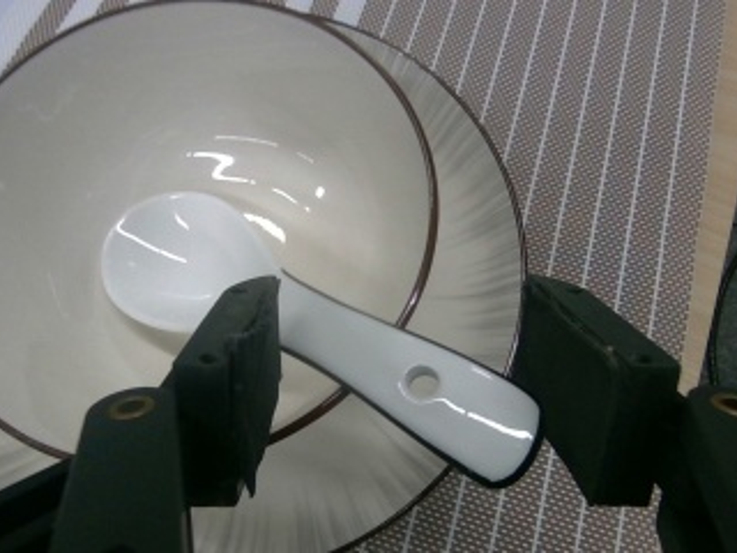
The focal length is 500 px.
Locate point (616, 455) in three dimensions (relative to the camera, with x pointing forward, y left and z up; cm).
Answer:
(7.1, -3.5, -2.5)

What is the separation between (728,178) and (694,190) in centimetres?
4.3

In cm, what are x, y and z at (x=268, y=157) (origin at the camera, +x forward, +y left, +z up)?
(15.9, 3.2, 3.8)

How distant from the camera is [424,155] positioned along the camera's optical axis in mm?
114

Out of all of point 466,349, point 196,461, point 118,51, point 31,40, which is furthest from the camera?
point 31,40

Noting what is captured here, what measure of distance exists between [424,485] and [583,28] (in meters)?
0.202

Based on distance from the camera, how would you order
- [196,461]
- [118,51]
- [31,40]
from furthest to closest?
[31,40] → [118,51] → [196,461]

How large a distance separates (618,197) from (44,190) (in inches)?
7.70

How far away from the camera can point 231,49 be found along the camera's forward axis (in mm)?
134

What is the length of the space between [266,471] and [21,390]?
0.072 m

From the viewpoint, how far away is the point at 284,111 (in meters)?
0.148

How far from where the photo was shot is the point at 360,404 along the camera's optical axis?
0.524ft

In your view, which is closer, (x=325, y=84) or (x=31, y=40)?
(x=325, y=84)

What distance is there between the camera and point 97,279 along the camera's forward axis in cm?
14.8

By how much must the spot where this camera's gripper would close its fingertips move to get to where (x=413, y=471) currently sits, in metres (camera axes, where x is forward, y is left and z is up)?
(0.027, -0.007, -0.048)

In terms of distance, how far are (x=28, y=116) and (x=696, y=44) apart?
25.5 centimetres

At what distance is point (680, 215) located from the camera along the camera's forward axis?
19.5 centimetres

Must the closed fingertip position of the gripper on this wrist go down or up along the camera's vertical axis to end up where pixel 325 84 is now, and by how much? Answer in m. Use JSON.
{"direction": "up", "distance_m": 0.059}

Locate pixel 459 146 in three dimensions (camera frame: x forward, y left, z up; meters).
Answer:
(0.171, -0.031, 0.044)

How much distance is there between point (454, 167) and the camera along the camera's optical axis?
0.571ft

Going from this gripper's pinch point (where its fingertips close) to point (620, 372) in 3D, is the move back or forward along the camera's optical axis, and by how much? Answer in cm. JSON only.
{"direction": "back", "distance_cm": 4.3}

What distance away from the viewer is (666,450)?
7.1 cm

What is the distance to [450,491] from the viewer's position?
0.530ft

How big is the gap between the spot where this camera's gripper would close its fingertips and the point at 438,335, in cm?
5.6

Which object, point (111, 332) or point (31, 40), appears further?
point (31, 40)

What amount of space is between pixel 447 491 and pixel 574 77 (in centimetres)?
17.3

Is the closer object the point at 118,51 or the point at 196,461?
the point at 196,461
